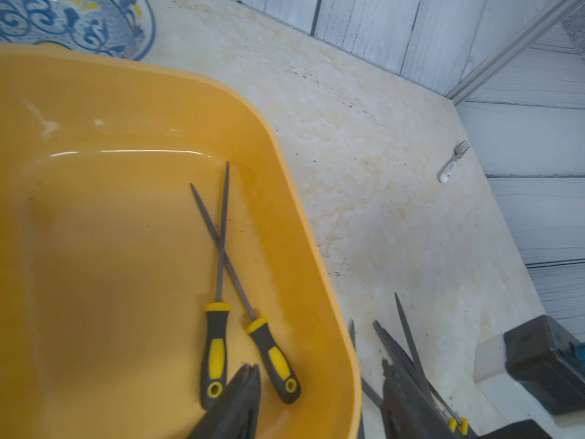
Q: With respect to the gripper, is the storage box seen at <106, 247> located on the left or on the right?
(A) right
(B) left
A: B
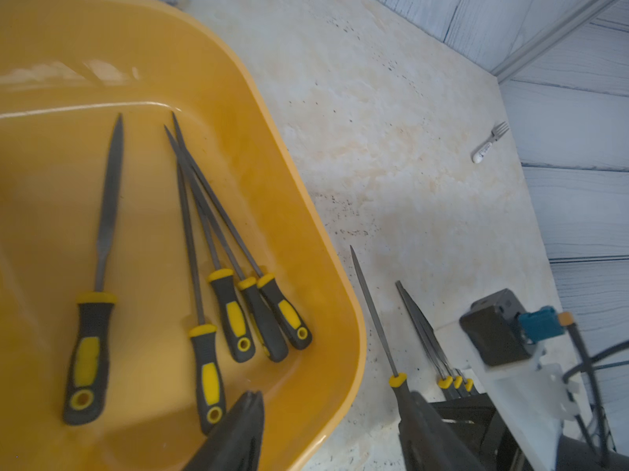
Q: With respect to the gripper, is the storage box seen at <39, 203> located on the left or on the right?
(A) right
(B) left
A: B
